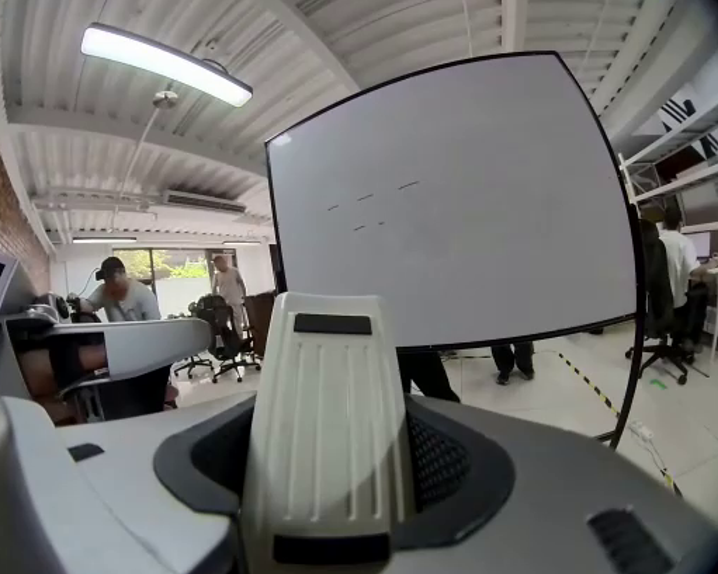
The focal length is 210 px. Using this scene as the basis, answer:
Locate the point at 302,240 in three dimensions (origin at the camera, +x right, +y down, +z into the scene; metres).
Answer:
(-0.197, -0.165, 0.721)

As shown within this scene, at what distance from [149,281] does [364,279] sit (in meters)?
5.060

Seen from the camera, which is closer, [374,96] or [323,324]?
[323,324]

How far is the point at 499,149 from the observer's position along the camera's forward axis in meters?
0.490

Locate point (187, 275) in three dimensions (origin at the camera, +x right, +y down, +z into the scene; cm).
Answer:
(-373.3, -21.9, 375.7)

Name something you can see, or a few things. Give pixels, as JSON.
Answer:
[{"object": "eraser", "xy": [326, 410]}]

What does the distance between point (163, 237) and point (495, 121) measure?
5.224m

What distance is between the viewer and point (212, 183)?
2.551 metres

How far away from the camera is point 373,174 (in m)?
0.619

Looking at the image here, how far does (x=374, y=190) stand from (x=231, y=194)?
3.505 meters

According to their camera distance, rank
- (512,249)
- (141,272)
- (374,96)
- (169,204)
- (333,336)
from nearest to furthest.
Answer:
(333,336) < (512,249) < (374,96) < (169,204) < (141,272)

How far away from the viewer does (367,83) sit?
1.609 meters

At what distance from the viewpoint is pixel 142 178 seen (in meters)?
1.761

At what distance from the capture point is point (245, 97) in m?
1.067

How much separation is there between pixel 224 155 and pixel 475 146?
2748 mm

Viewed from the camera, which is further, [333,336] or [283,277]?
[283,277]

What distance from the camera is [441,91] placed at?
0.514 metres

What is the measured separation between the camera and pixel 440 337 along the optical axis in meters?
0.597
